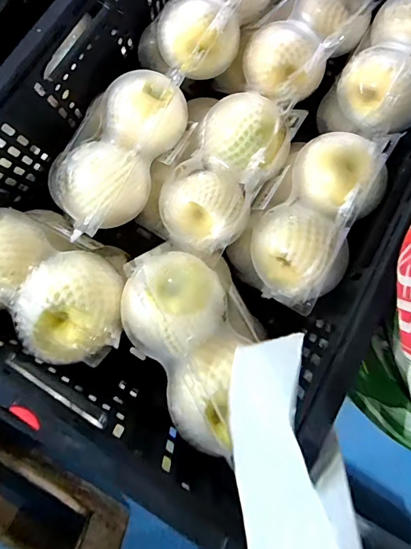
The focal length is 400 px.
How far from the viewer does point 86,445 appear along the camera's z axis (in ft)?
1.139

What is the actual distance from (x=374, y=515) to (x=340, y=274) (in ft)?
3.444

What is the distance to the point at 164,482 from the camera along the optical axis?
0.365m

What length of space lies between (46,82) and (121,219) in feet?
0.548

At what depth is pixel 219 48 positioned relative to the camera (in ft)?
1.308

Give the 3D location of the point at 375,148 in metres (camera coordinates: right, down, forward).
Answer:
(0.174, -0.134, 0.381)

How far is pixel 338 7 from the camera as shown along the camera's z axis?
39.1 cm

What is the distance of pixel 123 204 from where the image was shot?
40.8 centimetres

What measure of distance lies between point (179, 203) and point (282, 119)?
0.470ft

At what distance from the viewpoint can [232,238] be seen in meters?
0.434

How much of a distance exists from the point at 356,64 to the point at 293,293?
0.253 metres

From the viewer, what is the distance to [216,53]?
0.405 m

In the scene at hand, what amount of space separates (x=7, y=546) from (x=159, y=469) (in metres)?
1.085

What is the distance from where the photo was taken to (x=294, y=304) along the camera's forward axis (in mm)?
395

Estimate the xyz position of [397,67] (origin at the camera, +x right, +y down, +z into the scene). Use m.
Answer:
(0.200, -0.217, 0.364)

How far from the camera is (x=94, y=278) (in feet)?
1.270

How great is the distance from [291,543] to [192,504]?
111mm

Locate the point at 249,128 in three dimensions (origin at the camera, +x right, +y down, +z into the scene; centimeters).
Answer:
(4.7, -15.8, 38.7)
